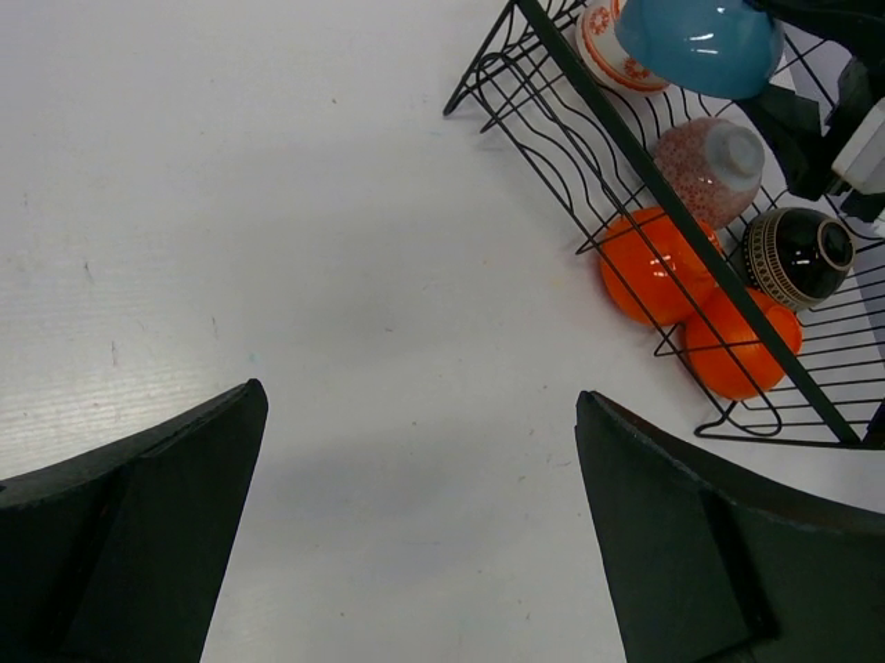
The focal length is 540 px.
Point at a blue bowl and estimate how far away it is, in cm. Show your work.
Pixel: (711, 47)
Endpoints: (625, 49), (781, 49)
Size in pixels = 781 - 625 = 156 px
Actual size ≈ 9.8 cm
Distance = focal length · actual size / size in pixels = 540 · 9.8 / 156 = 33.9 cm
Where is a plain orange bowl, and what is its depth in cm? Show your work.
Pixel: (631, 258)
Endpoints: (614, 222), (684, 318)
Size in pixels = √((684 - 614)² + (318 - 222)²) = 119 px
Actual size ≈ 10.5 cm
Distance = focal length · actual size / size in pixels = 540 · 10.5 / 119 = 47.6 cm
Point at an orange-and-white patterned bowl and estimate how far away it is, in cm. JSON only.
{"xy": [613, 68], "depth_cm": 50.3}
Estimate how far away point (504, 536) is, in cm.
43.1
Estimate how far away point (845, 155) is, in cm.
27.5
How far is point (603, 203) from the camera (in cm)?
52.6
